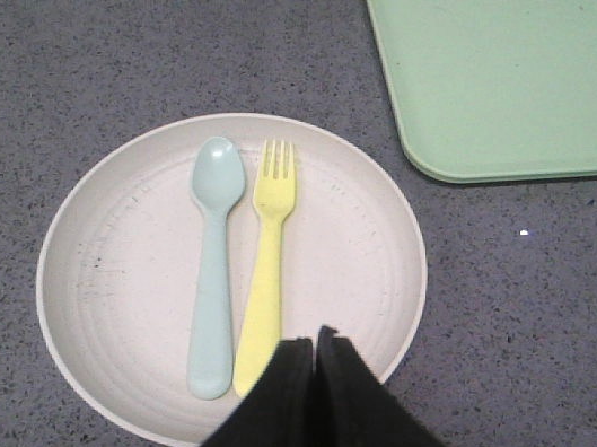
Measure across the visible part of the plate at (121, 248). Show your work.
Actual size ≈ 19.7 cm
Edges: (45, 335), (408, 205)
Apparent size = √((408 − 45)² + (335 − 205)²) = 386 px
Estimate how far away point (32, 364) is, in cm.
28.2
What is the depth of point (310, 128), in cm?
34.2
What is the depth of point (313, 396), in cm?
11.6
